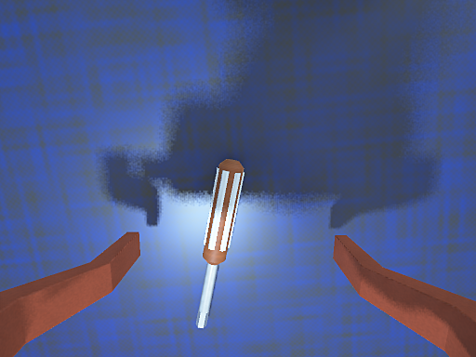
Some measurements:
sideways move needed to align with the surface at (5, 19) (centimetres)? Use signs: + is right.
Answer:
-11.3
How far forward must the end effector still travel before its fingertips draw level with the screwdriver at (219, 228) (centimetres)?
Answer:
1.0
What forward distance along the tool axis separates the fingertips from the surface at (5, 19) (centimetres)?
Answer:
2.4
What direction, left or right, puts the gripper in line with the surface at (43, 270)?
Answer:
left
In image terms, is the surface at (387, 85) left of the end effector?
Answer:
No
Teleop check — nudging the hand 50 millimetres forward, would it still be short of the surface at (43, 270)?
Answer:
No
